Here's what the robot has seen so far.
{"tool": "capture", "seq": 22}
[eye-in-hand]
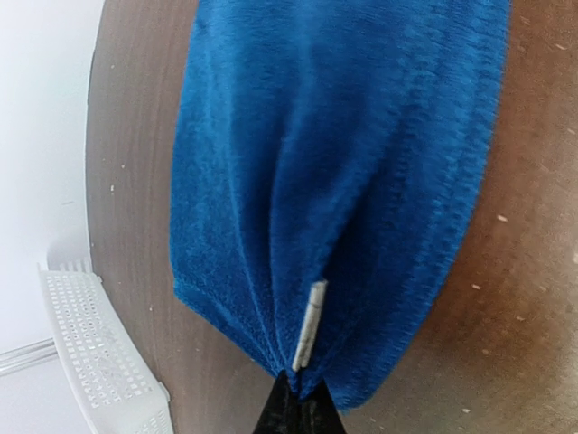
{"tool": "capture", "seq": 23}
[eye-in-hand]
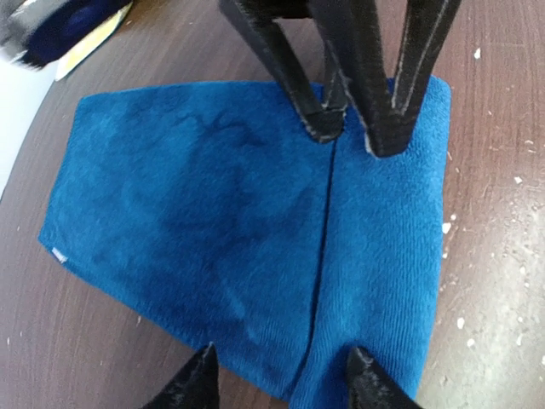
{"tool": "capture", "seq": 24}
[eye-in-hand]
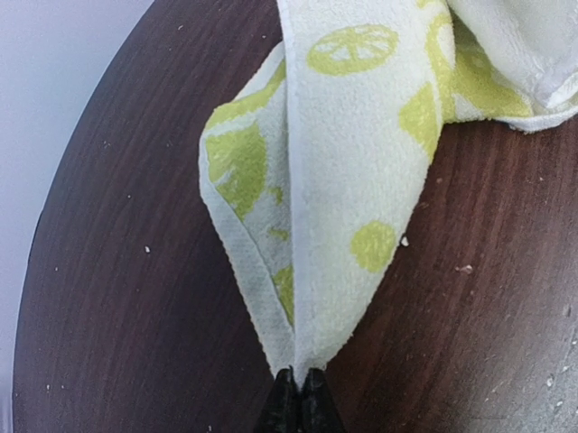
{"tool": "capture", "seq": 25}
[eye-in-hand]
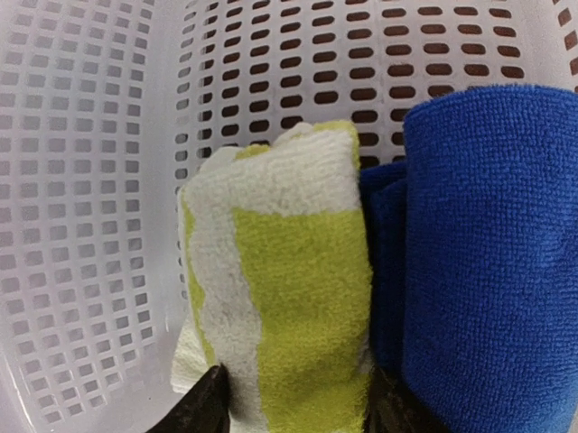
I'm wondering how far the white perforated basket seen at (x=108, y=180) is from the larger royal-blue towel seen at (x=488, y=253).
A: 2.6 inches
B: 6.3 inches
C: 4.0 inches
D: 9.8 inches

B: 6.3 inches

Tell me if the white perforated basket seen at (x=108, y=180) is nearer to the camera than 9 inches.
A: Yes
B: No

A: Yes

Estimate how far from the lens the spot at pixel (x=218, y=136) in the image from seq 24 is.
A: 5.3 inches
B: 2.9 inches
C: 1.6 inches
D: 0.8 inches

A: 5.3 inches

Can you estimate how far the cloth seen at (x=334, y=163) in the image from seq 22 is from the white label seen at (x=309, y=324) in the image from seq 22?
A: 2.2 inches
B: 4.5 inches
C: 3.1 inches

A: 2.2 inches

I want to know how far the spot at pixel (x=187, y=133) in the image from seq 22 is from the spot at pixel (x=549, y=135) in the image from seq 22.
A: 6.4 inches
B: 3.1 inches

A: 6.4 inches

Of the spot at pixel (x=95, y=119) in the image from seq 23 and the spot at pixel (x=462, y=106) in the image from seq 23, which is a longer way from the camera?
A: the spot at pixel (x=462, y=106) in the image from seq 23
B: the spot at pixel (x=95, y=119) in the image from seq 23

B: the spot at pixel (x=95, y=119) in the image from seq 23

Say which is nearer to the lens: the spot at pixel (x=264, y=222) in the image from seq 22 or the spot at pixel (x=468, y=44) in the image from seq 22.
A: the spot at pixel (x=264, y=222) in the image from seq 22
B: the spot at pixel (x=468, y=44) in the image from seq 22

B: the spot at pixel (x=468, y=44) in the image from seq 22

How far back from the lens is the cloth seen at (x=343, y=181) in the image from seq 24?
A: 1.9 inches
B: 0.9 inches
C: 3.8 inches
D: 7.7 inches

C: 3.8 inches

